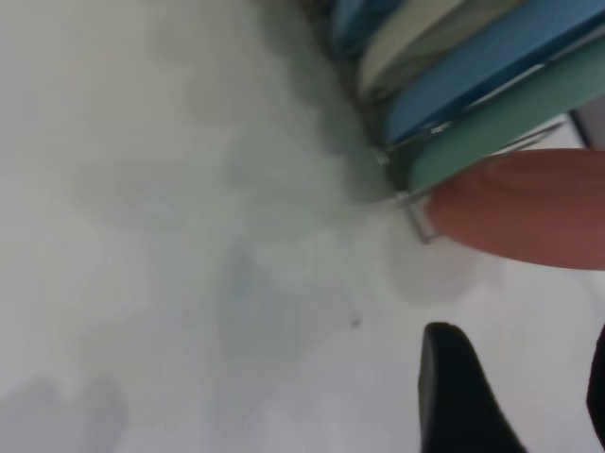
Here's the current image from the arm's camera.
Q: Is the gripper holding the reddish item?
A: No, the reddish item is not held by the gripper.
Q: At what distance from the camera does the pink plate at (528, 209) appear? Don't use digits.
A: Three hundred thirty millimetres
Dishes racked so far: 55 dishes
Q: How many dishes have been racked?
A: 55 dishes have been racked so far.
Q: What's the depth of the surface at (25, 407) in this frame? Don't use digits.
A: Two hundred twenty-three millimetres
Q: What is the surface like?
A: It is a smooth, pale grey-white surface with soft shadows on it.
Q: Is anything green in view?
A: Yes, a green plate-like item.
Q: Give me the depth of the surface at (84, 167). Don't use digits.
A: Two hundred sixty-eight millimetres
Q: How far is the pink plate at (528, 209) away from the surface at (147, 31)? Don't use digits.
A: Two hundred thirty-three millimetres
